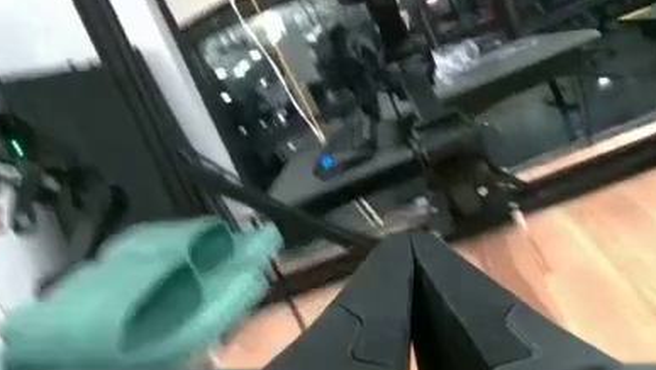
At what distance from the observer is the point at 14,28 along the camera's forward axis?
10.788 ft

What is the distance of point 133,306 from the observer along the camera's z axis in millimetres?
332

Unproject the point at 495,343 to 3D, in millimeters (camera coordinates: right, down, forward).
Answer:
(19, 18, 63)

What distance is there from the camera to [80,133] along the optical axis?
337.8 cm

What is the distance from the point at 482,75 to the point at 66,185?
2.623 ft

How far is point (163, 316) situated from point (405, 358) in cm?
32.3

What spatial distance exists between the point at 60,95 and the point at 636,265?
3503 mm

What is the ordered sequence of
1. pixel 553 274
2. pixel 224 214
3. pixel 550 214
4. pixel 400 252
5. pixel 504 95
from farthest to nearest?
pixel 504 95 → pixel 224 214 → pixel 550 214 → pixel 553 274 → pixel 400 252

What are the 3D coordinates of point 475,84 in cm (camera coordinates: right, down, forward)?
(30.2, -20.6, 109.6)

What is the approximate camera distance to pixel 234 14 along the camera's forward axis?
3.994 metres

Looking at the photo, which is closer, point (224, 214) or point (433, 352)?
point (433, 352)

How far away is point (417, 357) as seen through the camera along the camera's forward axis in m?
0.095

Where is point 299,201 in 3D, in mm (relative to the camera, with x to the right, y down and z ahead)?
(-59, 33, 1165)

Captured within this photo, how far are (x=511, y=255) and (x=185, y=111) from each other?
3523 millimetres

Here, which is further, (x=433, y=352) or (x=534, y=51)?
(x=534, y=51)

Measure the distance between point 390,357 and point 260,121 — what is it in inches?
164.87

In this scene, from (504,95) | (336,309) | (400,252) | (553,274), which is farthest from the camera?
(504,95)

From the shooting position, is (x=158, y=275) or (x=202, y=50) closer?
(x=158, y=275)

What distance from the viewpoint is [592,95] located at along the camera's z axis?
3.639 m

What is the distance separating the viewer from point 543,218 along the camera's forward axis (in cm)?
68.4

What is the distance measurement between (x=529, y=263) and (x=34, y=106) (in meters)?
3.287

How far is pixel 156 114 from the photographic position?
763 millimetres

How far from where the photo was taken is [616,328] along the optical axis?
0.427m
